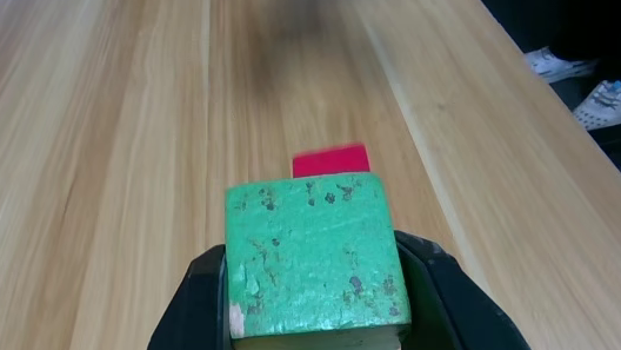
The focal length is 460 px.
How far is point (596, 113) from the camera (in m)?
1.143
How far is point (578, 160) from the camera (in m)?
0.253
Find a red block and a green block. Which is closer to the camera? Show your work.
Red block: at (346, 158), depth: about 24.3 cm
Green block: at (316, 292), depth: about 10.2 cm
Depths: 10.2 < 24.3
Closer to the camera: green block
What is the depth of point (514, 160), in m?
0.264
